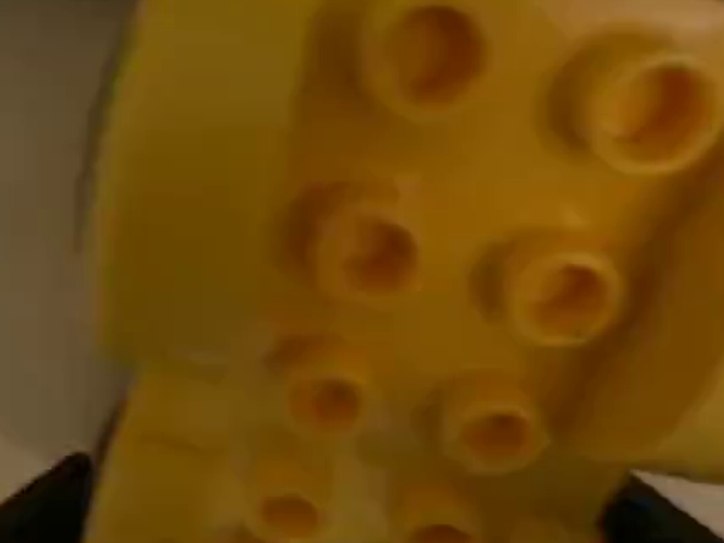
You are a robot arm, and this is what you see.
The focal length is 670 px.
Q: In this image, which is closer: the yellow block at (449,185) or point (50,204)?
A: The yellow block at (449,185)
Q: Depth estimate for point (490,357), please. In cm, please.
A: 6.3 cm
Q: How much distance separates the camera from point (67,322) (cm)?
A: 8.8 cm
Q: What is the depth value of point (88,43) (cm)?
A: 6.8 cm
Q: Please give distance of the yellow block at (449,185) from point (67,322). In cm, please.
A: 5.9 cm
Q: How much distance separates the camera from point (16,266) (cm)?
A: 8.4 cm
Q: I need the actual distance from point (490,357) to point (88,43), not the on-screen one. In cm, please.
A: 5.2 cm
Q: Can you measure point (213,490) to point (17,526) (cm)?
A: 2.1 cm
